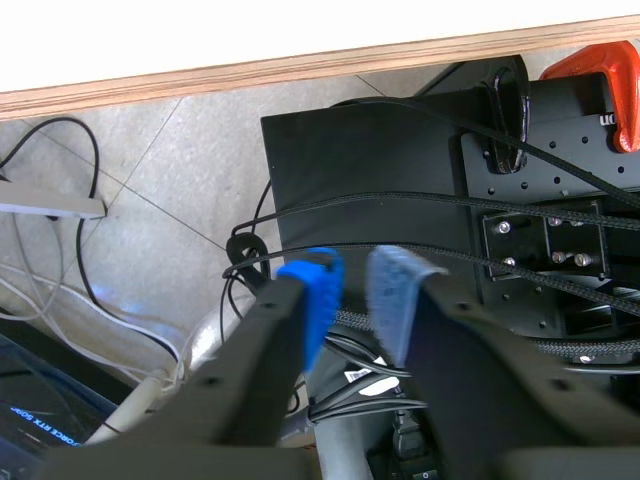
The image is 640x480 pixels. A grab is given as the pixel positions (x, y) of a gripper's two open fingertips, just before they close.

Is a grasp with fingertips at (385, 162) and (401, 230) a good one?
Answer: Yes

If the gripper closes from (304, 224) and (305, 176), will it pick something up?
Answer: No

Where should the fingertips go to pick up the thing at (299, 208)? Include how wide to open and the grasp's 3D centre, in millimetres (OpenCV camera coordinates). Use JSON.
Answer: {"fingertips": [[413, 180], [416, 215]], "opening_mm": 27, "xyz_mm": [73, -40, 315]}

